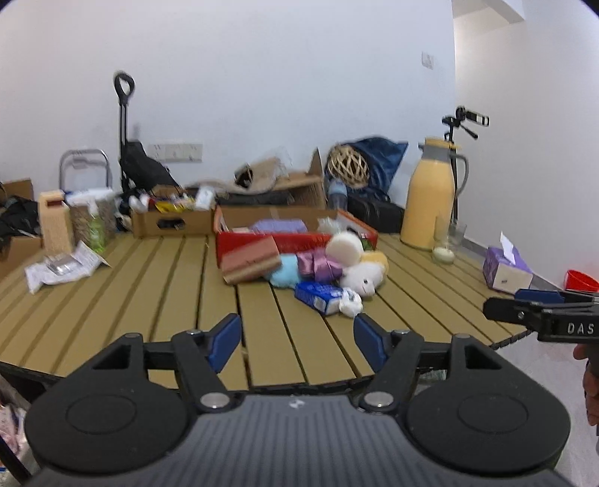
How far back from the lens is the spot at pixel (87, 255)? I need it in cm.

approx. 47.0 cm

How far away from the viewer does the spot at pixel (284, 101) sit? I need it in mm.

approx. 1148 mm

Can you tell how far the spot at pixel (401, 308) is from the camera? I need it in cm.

approx. 42.7 cm

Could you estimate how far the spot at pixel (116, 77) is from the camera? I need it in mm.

approx. 670 mm

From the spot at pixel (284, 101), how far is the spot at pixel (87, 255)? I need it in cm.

approx. 104.1 cm

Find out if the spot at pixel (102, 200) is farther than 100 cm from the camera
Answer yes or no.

no

